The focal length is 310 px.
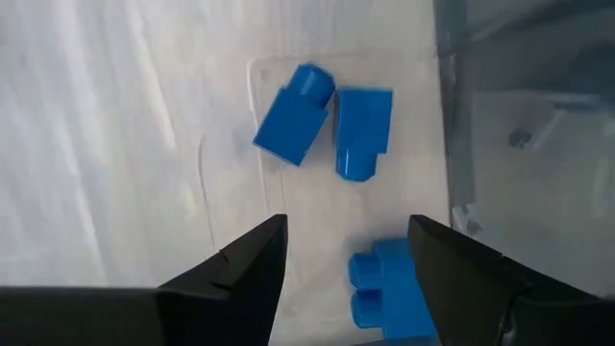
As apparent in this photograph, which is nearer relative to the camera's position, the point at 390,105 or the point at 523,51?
the point at 390,105

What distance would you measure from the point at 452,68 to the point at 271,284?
0.201 metres

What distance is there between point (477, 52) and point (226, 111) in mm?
179

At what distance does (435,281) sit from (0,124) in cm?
27.7

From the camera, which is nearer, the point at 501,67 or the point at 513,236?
the point at 501,67

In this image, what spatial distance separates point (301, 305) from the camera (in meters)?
0.254

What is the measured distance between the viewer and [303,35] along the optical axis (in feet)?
0.675

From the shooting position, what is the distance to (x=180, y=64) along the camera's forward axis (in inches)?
8.08

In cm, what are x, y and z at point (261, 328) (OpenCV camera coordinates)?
(-1.2, 3.8, 7.7)

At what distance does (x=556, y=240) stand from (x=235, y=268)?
28.9 centimetres

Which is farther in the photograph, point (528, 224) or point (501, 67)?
point (528, 224)

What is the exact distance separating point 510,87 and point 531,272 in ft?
0.668

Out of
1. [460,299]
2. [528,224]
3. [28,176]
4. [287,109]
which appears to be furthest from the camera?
[528,224]

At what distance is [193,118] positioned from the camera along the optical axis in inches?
8.42

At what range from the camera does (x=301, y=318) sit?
257 millimetres

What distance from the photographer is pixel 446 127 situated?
22.6 centimetres

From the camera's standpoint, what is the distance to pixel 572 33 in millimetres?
215

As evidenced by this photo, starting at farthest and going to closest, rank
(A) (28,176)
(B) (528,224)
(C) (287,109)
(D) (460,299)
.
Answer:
1. (B) (528,224)
2. (A) (28,176)
3. (C) (287,109)
4. (D) (460,299)

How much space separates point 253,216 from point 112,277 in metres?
0.119

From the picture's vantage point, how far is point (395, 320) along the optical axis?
0.222 meters

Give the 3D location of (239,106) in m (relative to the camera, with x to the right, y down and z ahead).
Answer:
(-0.049, -0.048, 0.214)

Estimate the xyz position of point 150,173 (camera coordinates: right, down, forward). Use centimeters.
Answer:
(-11.4, -0.2, 22.1)

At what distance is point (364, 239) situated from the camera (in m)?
0.244
